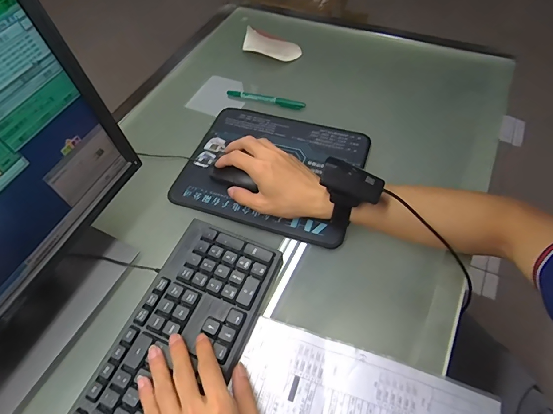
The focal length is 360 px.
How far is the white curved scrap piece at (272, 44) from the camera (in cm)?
66.5
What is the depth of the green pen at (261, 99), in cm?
60.4
